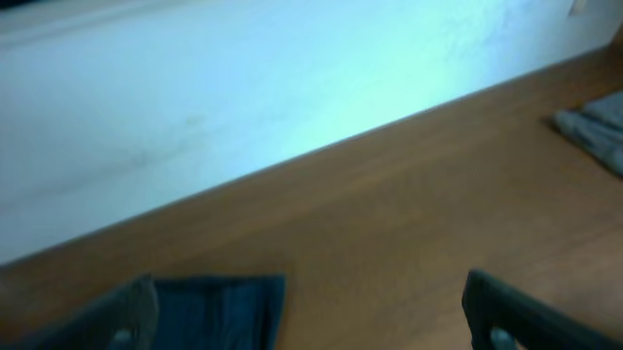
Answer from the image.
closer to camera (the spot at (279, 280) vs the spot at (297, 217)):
spot at (279, 280)
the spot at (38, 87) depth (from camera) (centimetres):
44.9
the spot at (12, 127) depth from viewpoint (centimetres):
47.0
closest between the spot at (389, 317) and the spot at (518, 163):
spot at (389, 317)
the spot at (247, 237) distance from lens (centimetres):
58.7
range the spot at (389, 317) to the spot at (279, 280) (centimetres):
17.2
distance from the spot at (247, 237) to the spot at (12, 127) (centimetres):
39.8
